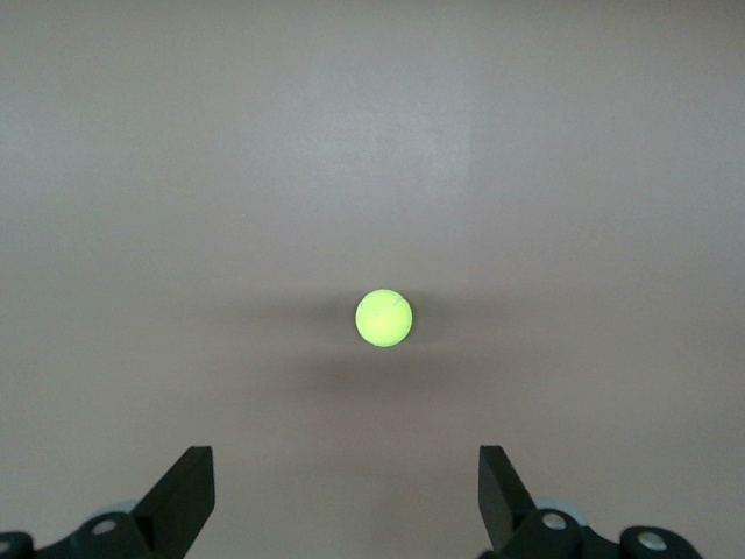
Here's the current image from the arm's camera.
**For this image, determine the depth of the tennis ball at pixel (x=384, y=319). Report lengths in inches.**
The tennis ball at pixel (x=384, y=319) has a depth from the camera of 19.3in.

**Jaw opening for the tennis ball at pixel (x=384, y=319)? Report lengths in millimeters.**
A gripper closing on the tennis ball at pixel (x=384, y=319) needs an opening of about 63mm.

